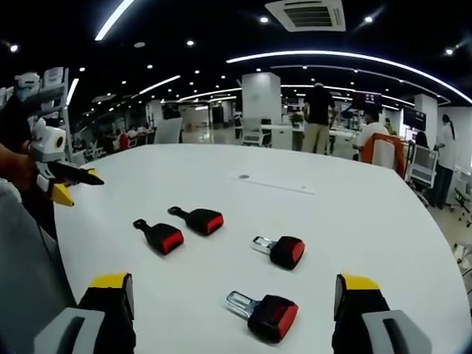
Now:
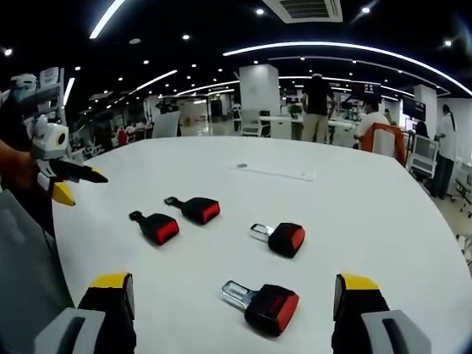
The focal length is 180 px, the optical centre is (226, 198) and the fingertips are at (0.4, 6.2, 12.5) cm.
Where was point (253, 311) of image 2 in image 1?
[256, 320]
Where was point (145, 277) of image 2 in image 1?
[149, 285]
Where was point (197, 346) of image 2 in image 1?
[201, 352]
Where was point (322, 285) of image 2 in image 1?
[321, 295]
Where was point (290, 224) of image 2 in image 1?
[291, 238]
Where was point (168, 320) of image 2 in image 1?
[173, 327]
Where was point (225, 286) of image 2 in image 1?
[229, 296]
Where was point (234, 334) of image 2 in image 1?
[236, 340]
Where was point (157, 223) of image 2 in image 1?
[162, 233]
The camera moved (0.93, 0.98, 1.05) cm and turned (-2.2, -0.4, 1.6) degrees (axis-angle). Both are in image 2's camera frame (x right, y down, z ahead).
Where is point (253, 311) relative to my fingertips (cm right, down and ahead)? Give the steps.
Match in image 1: (256, 320)
Lens distortion: too large to triangulate
Estimated depth ≈ 15.2 cm
Right of the camera ≈ 2.6 cm
Down from the camera ≈ 11.2 cm
From the fingertips = (right, down, depth) - fingertips = (2.6, 11.2, 15.2) - (0.4, 6.2, 12.5) = (2.2, 5.0, 2.7) cm
If I closed now, would that point be between the fingertips? no
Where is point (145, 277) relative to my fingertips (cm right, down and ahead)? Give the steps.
Match in image 1: (149, 285)
Lens distortion: too large to triangulate
Estimated depth ≈ 22.5 cm
Right of the camera ≈ -11.8 cm
Down from the camera ≈ 11.4 cm
From the fingertips = (right, down, depth) - fingertips = (-11.8, 11.4, 22.5) - (0.4, 6.2, 12.5) = (-12.2, 5.2, 10.0) cm
If I closed now, would that point be between the fingertips? no
